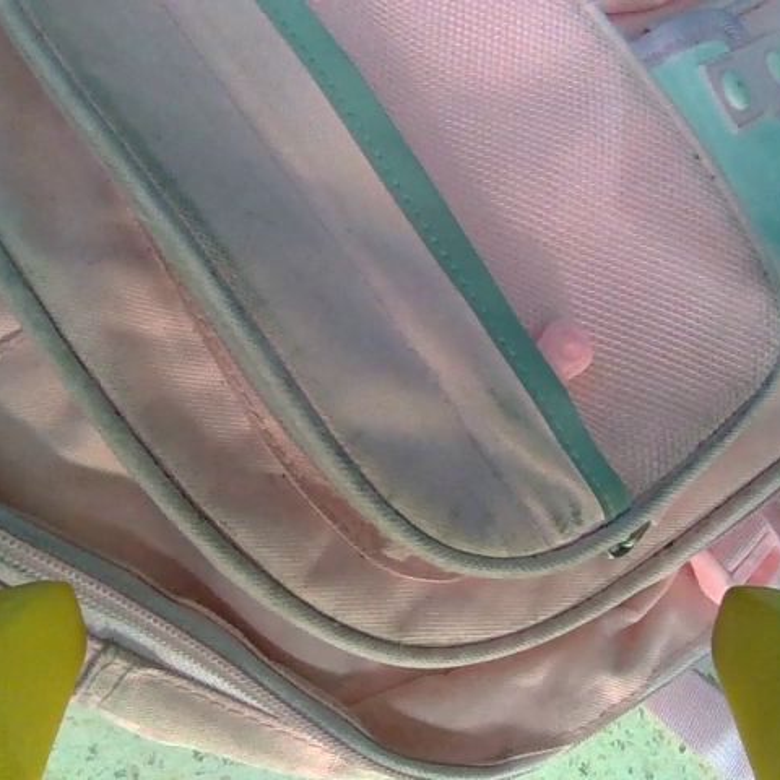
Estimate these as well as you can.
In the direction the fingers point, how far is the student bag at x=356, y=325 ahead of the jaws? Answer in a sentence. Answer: Projected onto the approach axis, the distance from the fingertips to the student bag at x=356, y=325 comes to 5.4 centimetres.
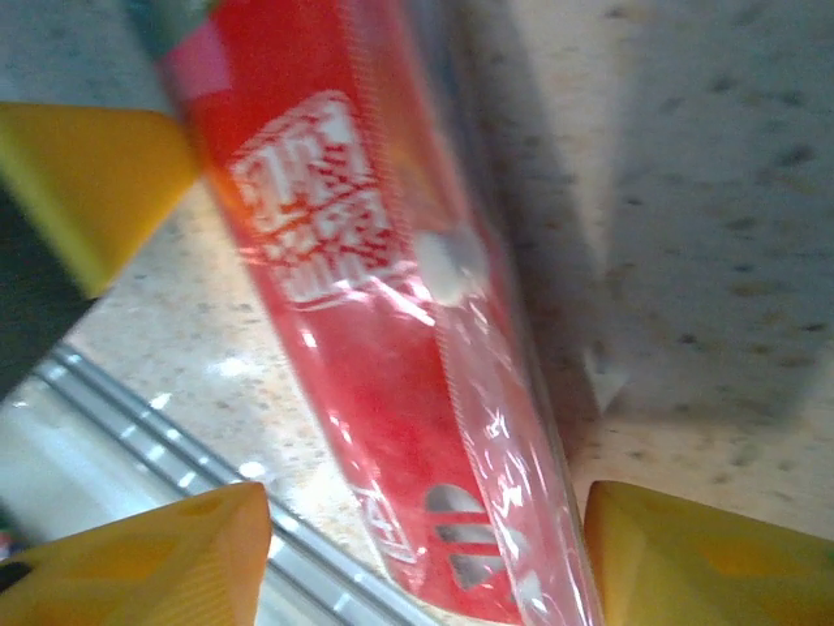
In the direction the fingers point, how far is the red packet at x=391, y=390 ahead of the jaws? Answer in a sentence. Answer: Projected onto the approach axis, the distance from the fingertips to the red packet at x=391, y=390 comes to 1.6 centimetres.
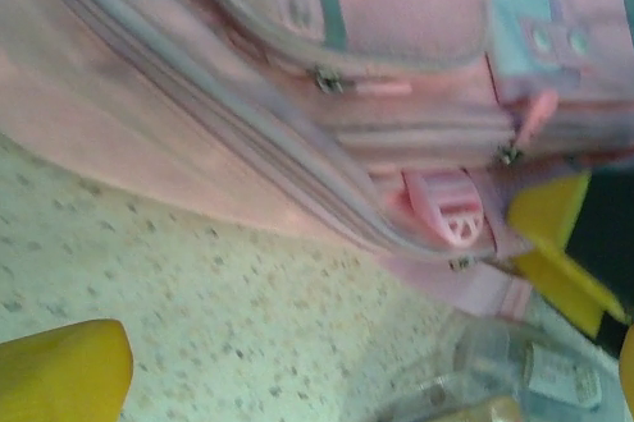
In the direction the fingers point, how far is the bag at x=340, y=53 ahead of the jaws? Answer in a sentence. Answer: Projected onto the approach axis, the distance from the fingertips to the bag at x=340, y=53 comes to 10.1 centimetres.
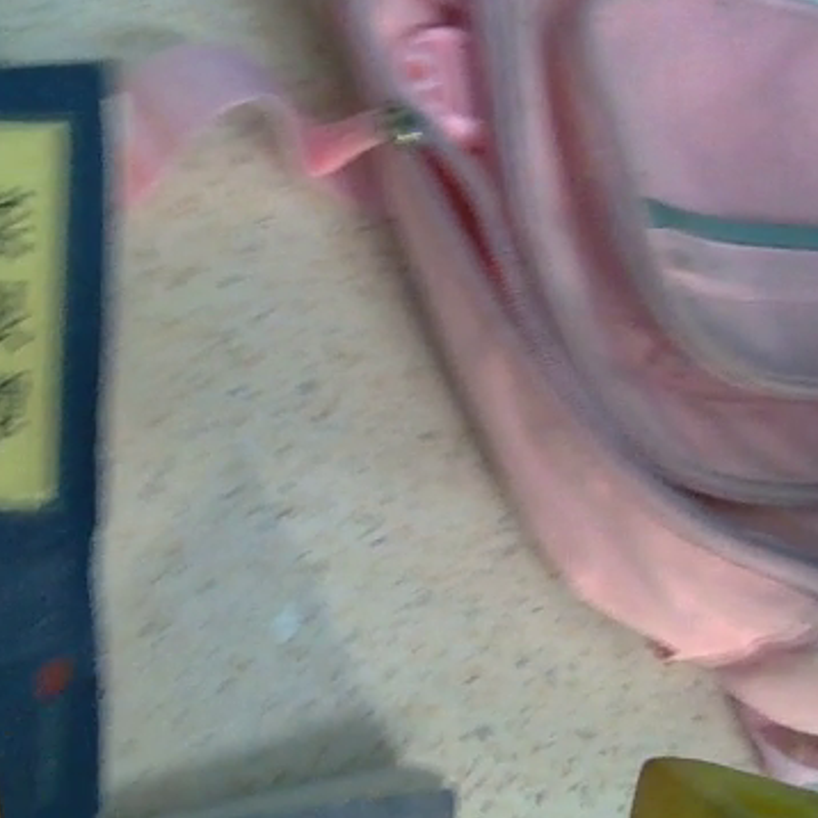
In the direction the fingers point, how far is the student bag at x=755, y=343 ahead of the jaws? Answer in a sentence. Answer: Projected onto the approach axis, the distance from the fingertips to the student bag at x=755, y=343 comes to 18.7 centimetres.
